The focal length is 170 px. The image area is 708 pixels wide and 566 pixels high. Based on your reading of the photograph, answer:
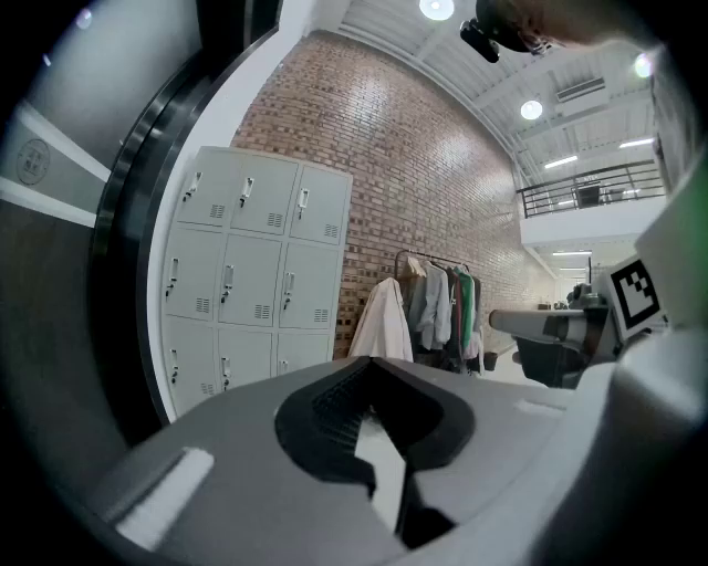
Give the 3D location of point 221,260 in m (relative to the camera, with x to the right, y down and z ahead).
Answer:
(-0.572, -0.088, 0.598)

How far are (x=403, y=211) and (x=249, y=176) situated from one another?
3.845ft

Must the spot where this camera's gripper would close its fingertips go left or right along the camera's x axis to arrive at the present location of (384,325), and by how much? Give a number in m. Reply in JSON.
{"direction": "right", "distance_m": 0.157}

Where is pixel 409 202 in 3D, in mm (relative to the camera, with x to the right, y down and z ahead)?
(488, -710, 1394)

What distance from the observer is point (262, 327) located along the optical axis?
0.657m

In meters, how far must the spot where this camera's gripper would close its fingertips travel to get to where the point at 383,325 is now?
0.878

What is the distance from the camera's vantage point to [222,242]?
60.1 cm

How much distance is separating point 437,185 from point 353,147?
97.6 centimetres

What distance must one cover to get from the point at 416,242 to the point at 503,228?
2.137 metres

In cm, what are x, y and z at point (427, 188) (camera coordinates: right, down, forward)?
(72.5, -94.0, 149.0)

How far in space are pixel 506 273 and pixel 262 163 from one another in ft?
11.098

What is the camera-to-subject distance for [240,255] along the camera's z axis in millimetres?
635

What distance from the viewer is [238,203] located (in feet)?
2.070

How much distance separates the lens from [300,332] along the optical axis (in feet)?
2.388

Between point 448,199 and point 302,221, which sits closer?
point 302,221

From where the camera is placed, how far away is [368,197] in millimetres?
1233

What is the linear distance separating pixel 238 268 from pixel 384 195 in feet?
3.903

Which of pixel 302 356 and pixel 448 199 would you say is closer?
pixel 302 356

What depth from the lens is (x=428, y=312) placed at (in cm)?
105.9

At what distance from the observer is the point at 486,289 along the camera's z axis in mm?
1931

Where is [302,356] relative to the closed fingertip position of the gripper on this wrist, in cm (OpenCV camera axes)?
(-25.8, 30.1, 61.1)

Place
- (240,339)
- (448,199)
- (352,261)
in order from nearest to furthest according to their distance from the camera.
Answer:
(240,339), (352,261), (448,199)

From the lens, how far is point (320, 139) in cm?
109.1

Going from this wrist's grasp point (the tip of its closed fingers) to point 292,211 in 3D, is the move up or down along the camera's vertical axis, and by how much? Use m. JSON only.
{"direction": "up", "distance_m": 0.387}

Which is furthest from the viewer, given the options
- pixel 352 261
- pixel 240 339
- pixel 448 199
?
pixel 448 199

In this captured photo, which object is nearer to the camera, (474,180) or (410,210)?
(410,210)

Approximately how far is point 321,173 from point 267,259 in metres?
0.548
